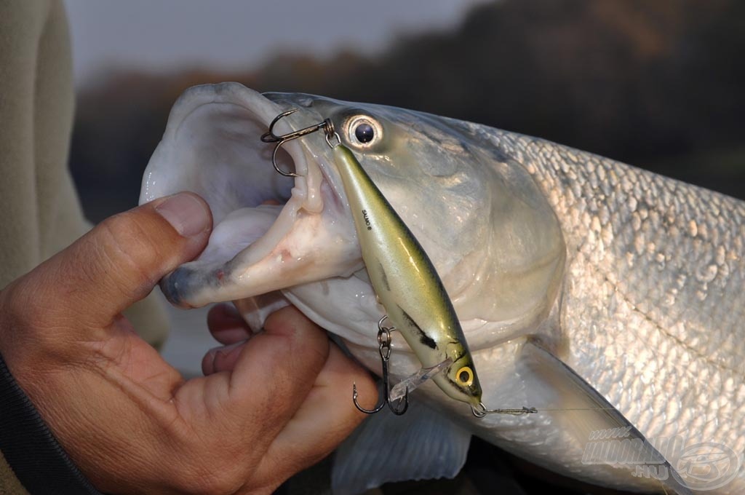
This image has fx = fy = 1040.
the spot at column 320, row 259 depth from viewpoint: 319 mm
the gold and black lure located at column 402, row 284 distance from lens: 303 mm
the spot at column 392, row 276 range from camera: 304 mm
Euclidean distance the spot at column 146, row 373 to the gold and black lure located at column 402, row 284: 93 mm
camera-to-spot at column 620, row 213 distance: 385 mm
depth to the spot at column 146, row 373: 336 mm
